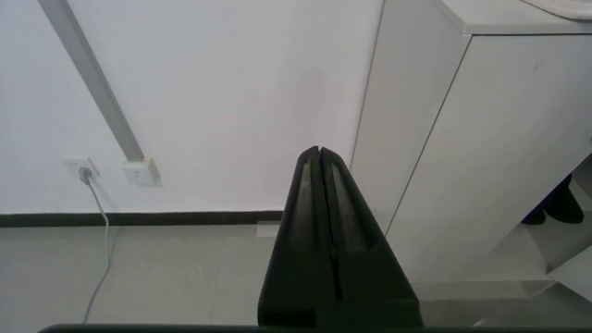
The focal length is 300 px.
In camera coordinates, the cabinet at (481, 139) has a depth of 37cm.
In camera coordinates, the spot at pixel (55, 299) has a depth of 74cm.
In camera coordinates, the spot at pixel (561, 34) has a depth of 28cm.
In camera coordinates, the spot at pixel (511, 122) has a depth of 35cm.
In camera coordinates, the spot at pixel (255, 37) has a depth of 52cm.
